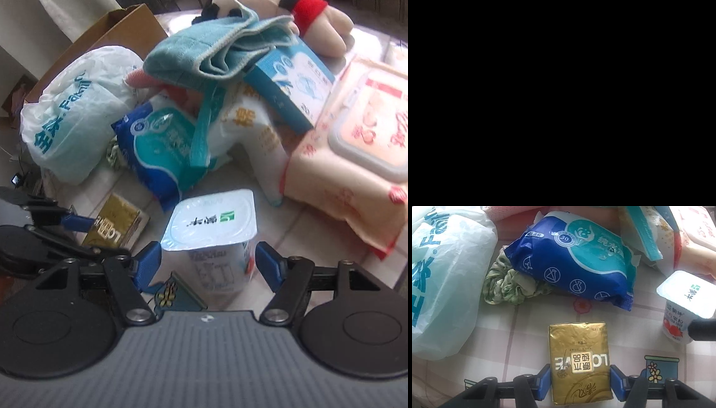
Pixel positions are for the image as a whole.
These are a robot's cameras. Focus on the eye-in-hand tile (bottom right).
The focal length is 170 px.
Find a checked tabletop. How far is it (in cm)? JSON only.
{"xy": [642, 337], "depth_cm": 19.7}
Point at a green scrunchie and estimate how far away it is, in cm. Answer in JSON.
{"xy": [509, 285], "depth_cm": 16.7}
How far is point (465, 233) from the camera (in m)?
0.114
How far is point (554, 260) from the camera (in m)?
0.147
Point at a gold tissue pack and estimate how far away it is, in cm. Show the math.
Location: (580, 362)
Edges: (576, 323), (583, 403)
Apparent span = sqrt((583 - 576)**2 + (403 - 323)**2) = 80 px
Physical span ~ 7.1 cm
Depth = focal length * physical span / apparent span = 170 * 7.1 / 80 = 15.1 cm
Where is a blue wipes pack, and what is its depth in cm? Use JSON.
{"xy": [579, 260], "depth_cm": 14.9}
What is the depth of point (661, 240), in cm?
17.2
